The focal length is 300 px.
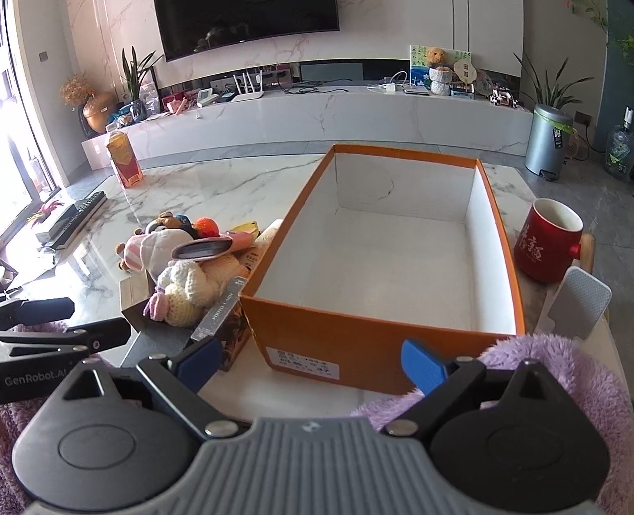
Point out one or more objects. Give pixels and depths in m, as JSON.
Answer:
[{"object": "empty orange box", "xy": [358, 331], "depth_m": 0.209}, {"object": "crocheted doll", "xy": [186, 290], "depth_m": 0.295}, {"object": "red mug", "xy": [547, 241], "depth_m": 0.311}, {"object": "dark card box", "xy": [223, 315], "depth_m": 0.283}]

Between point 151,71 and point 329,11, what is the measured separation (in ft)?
4.484

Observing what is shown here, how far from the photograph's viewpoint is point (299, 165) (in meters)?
0.658

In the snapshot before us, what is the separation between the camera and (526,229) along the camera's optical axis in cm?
34.7

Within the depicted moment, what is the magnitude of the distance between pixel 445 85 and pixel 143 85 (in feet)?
7.092

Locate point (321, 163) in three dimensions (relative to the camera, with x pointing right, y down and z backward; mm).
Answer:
(6, -124, -387)

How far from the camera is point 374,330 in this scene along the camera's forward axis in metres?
0.205

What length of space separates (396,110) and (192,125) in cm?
133.7

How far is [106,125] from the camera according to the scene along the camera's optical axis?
6.271 ft

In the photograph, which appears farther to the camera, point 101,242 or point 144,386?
point 101,242

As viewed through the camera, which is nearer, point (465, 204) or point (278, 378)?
point (278, 378)

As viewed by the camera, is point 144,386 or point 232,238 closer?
point 144,386

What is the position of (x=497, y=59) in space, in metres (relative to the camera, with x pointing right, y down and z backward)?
(1.160, -1.288, -1.405)

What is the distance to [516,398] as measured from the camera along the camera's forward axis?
0.198ft

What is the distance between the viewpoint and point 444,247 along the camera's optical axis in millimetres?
418

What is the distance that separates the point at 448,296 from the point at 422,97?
62.33 inches

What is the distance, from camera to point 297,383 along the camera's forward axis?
28.3 cm

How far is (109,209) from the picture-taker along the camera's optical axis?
24.40 inches
